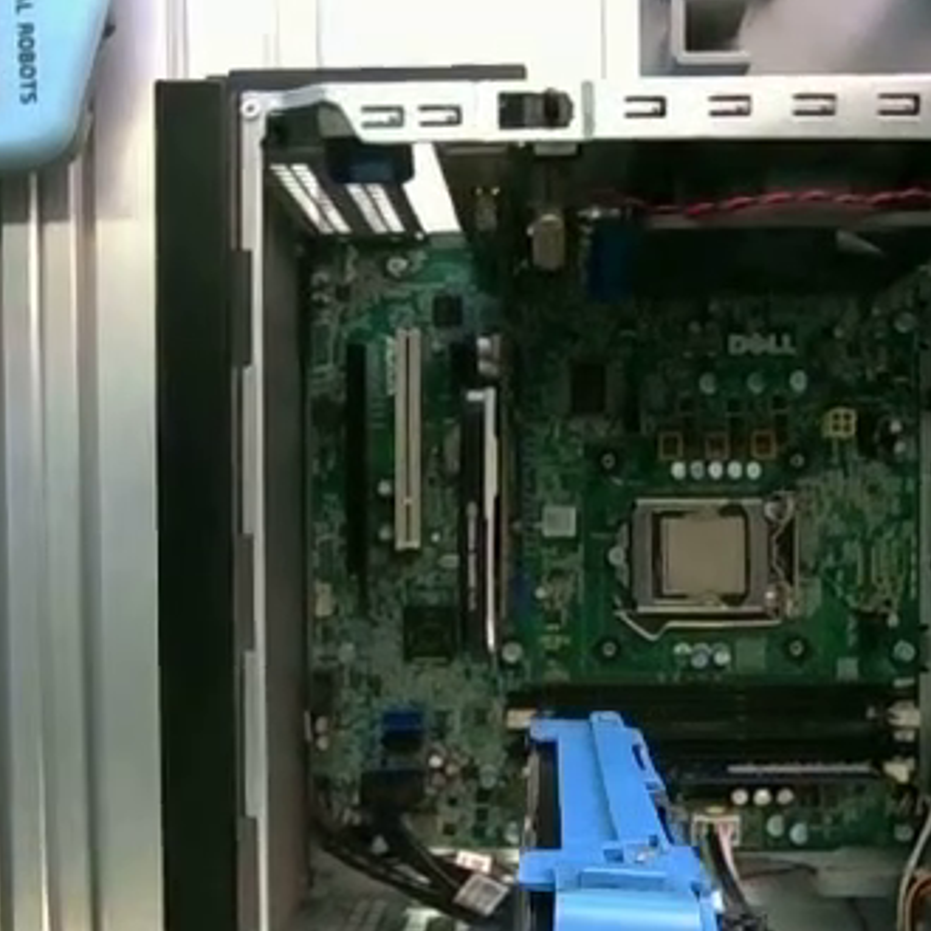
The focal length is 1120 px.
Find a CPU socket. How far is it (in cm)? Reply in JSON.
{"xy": [706, 557], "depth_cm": 44.0}
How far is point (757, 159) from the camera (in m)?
0.296
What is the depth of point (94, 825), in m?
0.467
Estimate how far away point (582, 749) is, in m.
0.239
